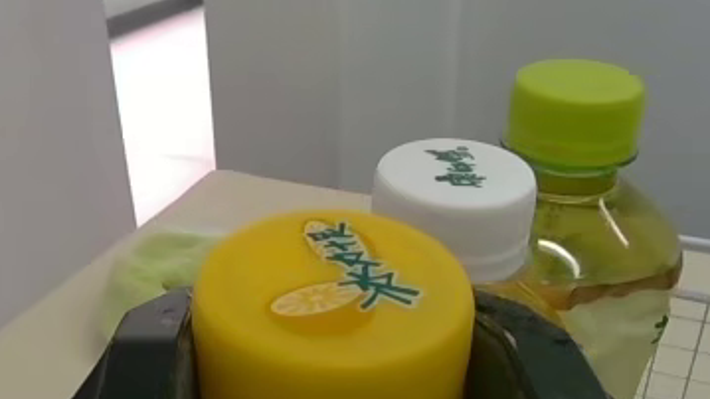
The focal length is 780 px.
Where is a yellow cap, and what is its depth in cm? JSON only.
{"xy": [331, 313], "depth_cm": 7.9}
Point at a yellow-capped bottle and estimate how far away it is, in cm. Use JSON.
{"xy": [608, 251], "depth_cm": 18.3}
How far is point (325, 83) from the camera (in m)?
0.946
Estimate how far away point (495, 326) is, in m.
0.080
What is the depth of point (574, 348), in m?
0.075
